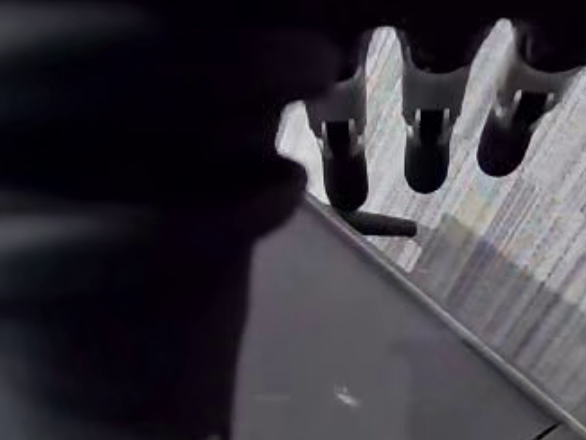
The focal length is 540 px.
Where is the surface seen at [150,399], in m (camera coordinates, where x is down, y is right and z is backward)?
(0.018, -0.014, -0.055)

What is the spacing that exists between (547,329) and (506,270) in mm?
90

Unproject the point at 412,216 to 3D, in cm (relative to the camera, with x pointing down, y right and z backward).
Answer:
(-0.6, 16.9, -77.1)

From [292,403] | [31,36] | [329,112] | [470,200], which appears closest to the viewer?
[31,36]

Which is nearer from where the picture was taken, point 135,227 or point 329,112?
point 135,227

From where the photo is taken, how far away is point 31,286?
0.148 ft

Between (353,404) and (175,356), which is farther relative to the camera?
(353,404)

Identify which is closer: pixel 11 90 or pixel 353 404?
pixel 11 90

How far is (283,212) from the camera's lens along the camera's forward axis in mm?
65

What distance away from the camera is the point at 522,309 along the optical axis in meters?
0.650

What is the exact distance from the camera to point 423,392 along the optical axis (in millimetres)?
328

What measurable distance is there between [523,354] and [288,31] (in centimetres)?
68.0

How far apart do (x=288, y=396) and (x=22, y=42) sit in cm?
26.2

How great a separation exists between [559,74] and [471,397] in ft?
0.909

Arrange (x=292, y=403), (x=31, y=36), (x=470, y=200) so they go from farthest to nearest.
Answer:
(x=470, y=200) > (x=292, y=403) > (x=31, y=36)

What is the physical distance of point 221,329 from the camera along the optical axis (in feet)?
0.211

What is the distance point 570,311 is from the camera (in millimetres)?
606

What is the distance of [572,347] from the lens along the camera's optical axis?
0.601 m

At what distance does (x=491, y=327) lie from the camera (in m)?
0.677

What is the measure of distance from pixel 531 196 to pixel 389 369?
0.401m

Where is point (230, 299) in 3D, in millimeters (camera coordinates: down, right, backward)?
(9, -7, -65)

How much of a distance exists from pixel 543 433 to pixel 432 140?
0.268 m

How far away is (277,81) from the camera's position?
0.196 ft
